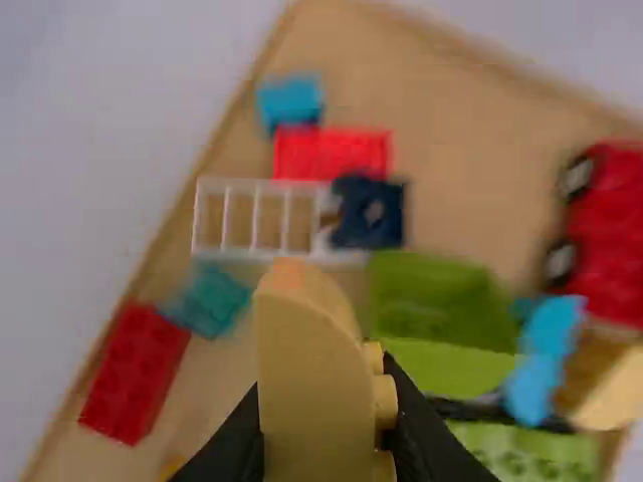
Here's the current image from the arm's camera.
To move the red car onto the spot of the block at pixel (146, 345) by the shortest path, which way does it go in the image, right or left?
left
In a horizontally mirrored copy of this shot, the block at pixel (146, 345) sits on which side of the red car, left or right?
right
